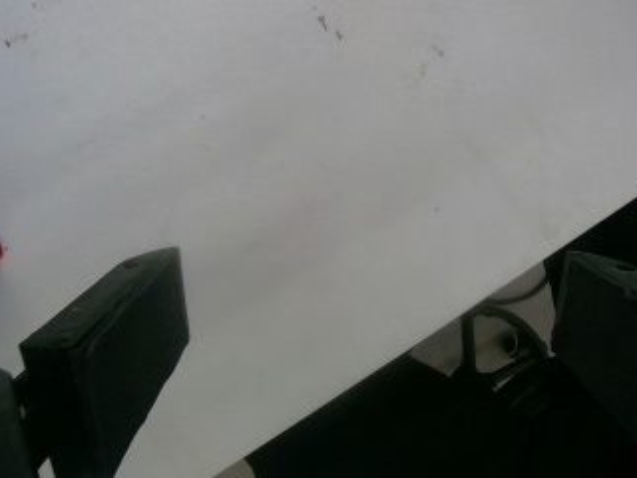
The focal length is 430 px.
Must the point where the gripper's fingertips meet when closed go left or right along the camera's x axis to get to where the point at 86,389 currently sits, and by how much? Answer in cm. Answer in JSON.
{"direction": "left", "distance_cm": 4.4}

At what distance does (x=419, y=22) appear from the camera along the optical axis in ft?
0.703

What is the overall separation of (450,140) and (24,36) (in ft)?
0.672

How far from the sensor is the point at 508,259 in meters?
0.224

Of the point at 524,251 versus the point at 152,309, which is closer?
the point at 152,309

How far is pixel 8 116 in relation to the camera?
0.635 feet

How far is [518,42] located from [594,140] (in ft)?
0.216

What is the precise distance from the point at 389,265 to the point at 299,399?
0.080 m

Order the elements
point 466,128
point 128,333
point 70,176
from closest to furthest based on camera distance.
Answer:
1. point 128,333
2. point 70,176
3. point 466,128

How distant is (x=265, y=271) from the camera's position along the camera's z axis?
209 mm

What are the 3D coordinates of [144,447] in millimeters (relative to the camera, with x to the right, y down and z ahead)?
(-83, 99, 205)

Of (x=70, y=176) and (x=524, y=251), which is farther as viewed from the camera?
(x=524, y=251)

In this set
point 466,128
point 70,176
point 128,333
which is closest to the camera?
point 128,333

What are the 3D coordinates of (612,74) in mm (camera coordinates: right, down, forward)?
(158, -88, 227)

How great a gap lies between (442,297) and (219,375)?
0.117m

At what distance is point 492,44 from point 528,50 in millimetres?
20

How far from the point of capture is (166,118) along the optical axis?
202 millimetres

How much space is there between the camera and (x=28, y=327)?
0.647 feet

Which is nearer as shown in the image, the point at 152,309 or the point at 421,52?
the point at 152,309

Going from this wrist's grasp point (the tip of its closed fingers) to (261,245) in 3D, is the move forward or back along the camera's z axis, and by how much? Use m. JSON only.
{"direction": "forward", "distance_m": 0.096}

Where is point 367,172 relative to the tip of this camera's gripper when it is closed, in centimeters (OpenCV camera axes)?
(1.2, -4.0, 10.1)

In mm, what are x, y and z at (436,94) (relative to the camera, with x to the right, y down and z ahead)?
(60, -73, 216)

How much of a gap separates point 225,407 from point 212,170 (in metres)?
0.114

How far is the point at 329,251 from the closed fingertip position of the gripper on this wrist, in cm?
10.0

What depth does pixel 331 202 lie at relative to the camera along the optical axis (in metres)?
0.212

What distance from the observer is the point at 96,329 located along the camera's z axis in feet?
0.212

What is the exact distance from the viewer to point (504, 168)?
0.728 ft
